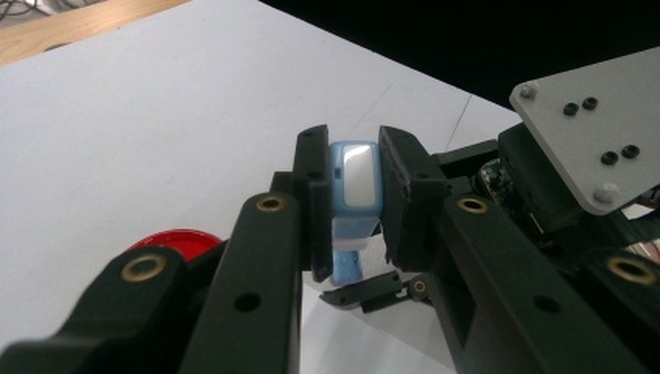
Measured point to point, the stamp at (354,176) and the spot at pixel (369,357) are 14.7 cm apart.
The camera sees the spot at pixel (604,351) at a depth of 4.5 cm.
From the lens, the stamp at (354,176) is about 10.6 cm away.
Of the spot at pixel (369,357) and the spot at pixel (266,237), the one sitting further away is the spot at pixel (369,357).
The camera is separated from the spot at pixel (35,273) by 19.8 cm.
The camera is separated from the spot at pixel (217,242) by 21.8 cm.
